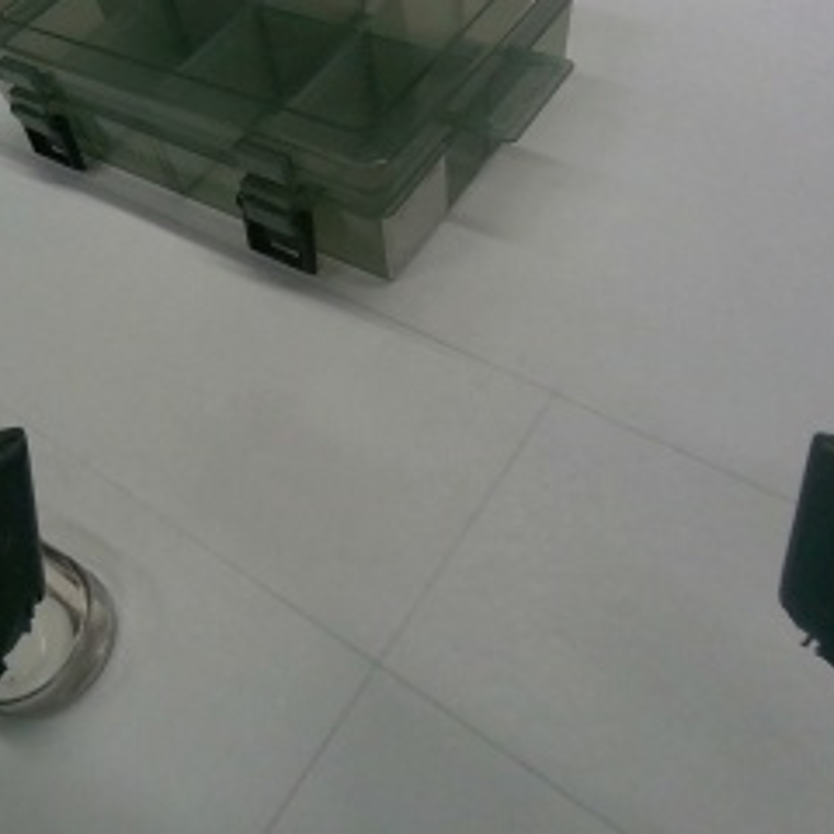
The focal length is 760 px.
the black latch at (276, 213) span across:
27 mm.
d(the black latch at (276, 213), the box at (297, 154)):
22 mm.
